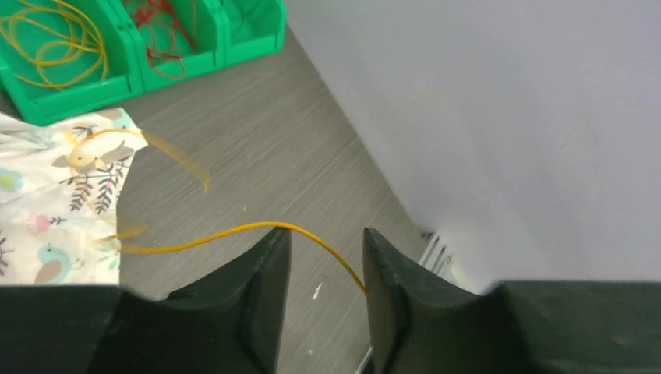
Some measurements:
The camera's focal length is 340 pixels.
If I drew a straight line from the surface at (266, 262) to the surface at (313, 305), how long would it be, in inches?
That's roughly 18.6 inches.
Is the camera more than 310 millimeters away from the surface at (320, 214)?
Yep.
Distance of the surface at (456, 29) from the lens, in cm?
The depth is 50.7 centimeters.
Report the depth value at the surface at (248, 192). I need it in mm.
It's 505 millimeters away.
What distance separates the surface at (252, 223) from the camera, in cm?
49.8 centimeters or so.
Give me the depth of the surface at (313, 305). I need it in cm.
It's 53.7 centimeters away.
